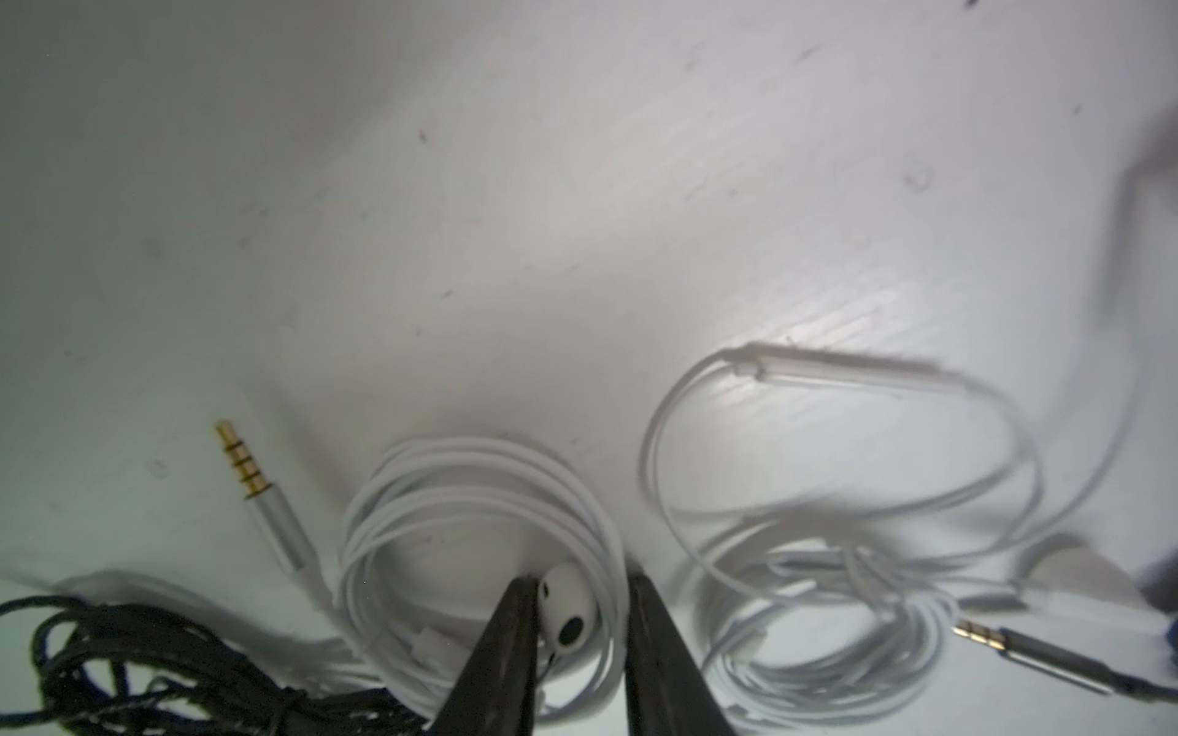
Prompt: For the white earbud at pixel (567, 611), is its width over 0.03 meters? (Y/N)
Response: N

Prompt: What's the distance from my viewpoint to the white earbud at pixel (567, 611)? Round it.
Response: About 0.09 meters

